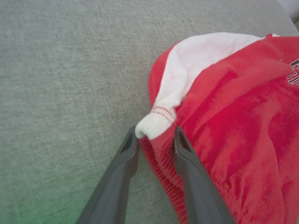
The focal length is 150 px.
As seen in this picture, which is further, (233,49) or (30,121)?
(233,49)

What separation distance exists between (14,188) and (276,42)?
0.287 m

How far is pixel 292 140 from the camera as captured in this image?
0.469 ft

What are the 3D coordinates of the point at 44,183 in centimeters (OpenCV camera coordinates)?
(-5.4, 3.7, 8.3)

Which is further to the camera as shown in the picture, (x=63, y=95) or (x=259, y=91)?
(x=259, y=91)

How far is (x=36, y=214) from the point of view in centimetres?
7.9

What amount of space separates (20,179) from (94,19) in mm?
116

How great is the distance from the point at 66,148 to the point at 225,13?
238 mm

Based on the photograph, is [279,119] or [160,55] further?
[279,119]

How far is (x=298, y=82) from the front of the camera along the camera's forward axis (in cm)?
17.1

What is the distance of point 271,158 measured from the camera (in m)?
0.123

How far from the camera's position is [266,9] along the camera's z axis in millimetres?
257

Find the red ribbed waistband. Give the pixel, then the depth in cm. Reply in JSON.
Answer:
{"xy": [162, 174], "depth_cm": 9.9}

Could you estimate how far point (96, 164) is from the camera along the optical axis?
9.3 centimetres

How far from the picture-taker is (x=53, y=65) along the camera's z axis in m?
0.099

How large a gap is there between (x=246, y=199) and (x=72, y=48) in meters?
0.167

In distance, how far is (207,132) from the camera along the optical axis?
11.7cm

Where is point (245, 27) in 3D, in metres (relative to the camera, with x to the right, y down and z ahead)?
(0.138, -0.122, 0.205)
